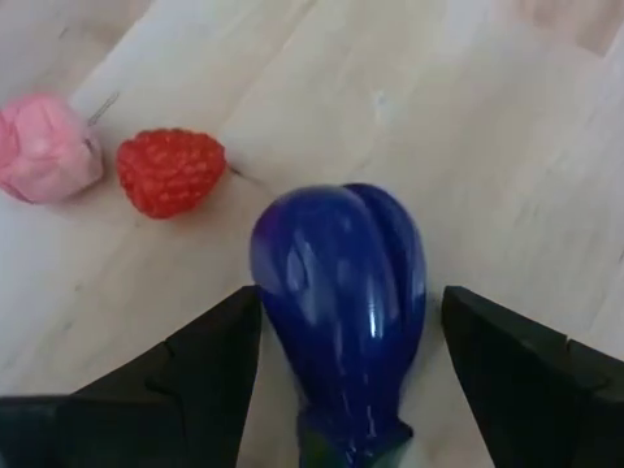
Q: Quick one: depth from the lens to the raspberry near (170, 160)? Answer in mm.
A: 105 millimetres
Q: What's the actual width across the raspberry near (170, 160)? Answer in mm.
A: 25 millimetres
